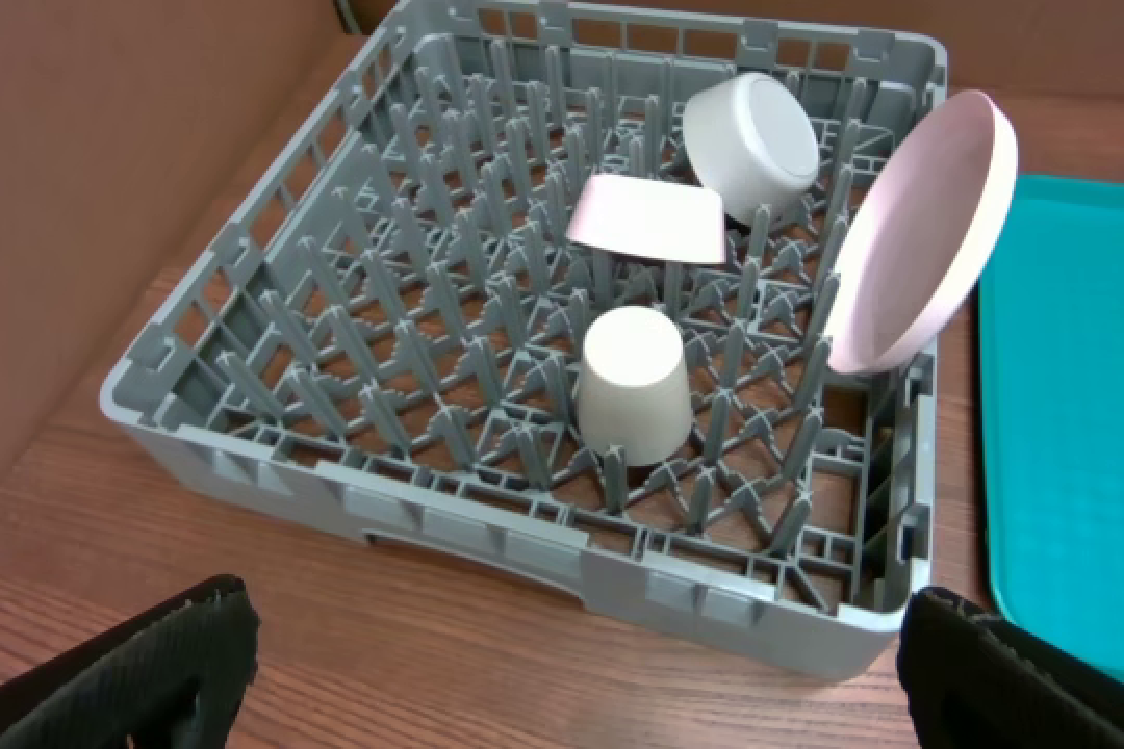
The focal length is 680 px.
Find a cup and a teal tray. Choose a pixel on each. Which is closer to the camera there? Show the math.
Cup: at (631, 402), depth ≈ 38.7 cm
Teal tray: at (1112, 281), depth ≈ 52.5 cm
Comparison: 38.7 < 52.5
Closer to the camera: cup
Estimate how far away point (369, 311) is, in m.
0.557
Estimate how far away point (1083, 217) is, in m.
0.562
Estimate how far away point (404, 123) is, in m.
0.586
